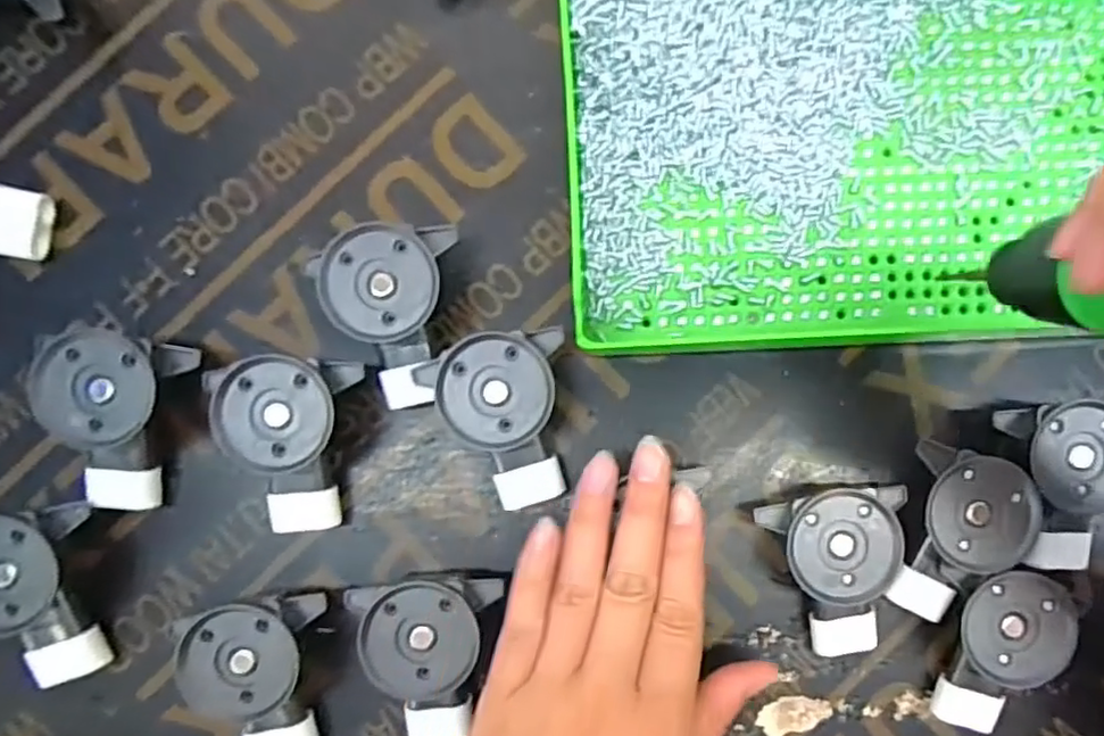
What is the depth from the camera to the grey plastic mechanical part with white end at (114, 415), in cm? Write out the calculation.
Edge pixels: (141, 339), (94, 508)
Physical size parallel to the image plane ≈ 6.6 cm
Apparent size = √((141 - 94)² + (508 - 339)²) = 175 px
Focal length ≈ 710 px
Distance from the camera = focal length × physical size / apparent size = 710 × 6.6 / 175 = 26.8 cm
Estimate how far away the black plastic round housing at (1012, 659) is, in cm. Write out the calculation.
Edge pixels: (1040, 573), (982, 733)
Physical size parallel to the image plane ≈ 6.7 cm
Apparent size = √((1040 - 982)² + (733 - 573)²) = 170 px
Distance from the camera = focal length × physical size / apparent size = 710 × 6.7 / 170 = 28.0 cm
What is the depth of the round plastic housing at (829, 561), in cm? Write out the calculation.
Edge pixels: (830, 488), (829, 658)
Physical size parallel to the image plane ≈ 6.7 cm
Apparent size = √((830 - 829)² + (658 - 488)²) = 170 px
Distance from the camera = focal length × physical size / apparent size = 710 × 6.7 / 170 = 28.0 cm
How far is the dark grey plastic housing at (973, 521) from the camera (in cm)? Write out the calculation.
Edge pixels: (972, 451), (935, 623)
Physical size parallel to the image plane ≈ 6.9 cm
Apparent size = √((972 - 935)² + (623 - 451)²) = 176 px
Distance from the camera = focal length × physical size / apparent size = 710 × 6.9 / 176 = 27.8 cm
